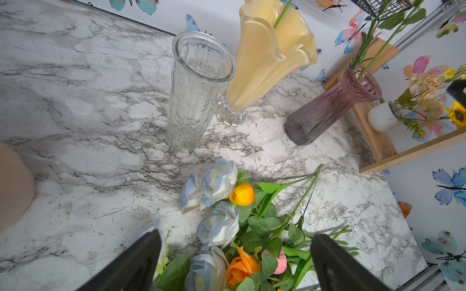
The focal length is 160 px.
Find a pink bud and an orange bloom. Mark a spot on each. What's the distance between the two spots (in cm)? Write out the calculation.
Pink bud: pixel (282, 260), depth ≈ 24.5 cm
Orange bloom: pixel (241, 196), depth ≈ 24.8 cm
Gap across the image ≈ 10.7 cm
Depth gap = 24.8 - 24.5 = 0.3 cm
Straight-line distance = √(gap across the image² + depth gap²) = √(10.7² + 0.3²) = 10.7 cm
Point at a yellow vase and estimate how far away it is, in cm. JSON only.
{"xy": [274, 52], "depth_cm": 22.5}
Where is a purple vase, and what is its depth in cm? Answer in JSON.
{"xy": [306, 123], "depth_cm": 42.3}
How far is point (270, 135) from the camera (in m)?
0.467
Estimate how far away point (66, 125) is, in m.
0.278
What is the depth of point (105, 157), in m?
0.283
